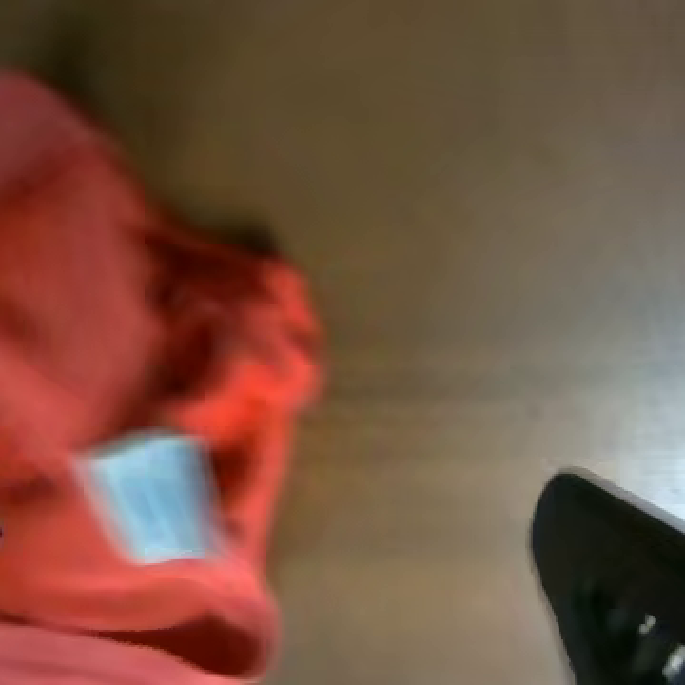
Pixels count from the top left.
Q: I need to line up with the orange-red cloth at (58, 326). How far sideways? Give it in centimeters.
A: Close to 7.6 cm to the left.
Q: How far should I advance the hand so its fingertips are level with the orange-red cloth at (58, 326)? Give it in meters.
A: 0.138 m along the approach axis.
